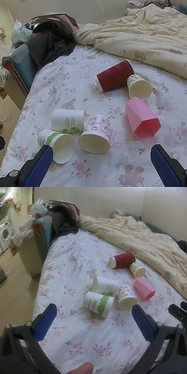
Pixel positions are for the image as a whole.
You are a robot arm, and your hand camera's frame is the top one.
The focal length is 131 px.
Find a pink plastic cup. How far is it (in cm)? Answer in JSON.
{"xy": [142, 118], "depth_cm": 25.9}
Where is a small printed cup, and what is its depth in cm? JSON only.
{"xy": [139, 87], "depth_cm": 35.4}
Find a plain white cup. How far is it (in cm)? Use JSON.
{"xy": [69, 120], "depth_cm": 31.4}
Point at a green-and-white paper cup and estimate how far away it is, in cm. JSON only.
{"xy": [56, 145], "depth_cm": 26.1}
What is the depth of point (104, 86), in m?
0.425
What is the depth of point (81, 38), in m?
0.860
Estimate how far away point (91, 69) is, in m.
0.579
